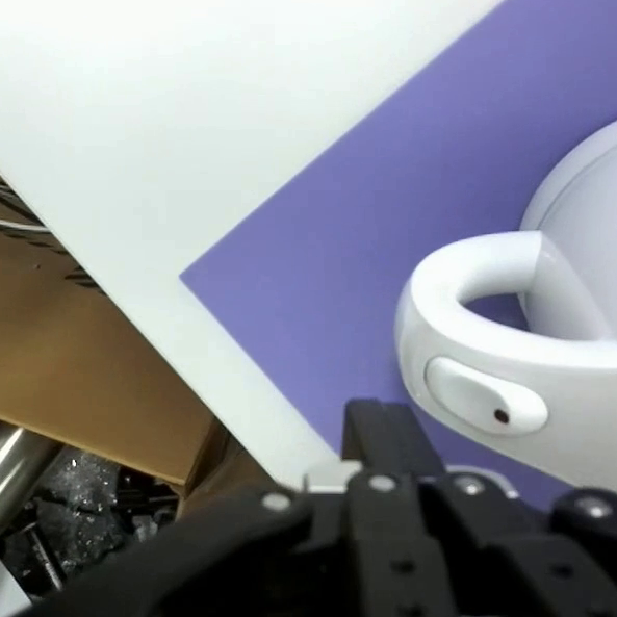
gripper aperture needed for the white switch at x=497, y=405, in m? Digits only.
0.016
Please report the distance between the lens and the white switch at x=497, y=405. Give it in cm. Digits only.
21.7
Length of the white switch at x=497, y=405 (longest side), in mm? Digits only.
36
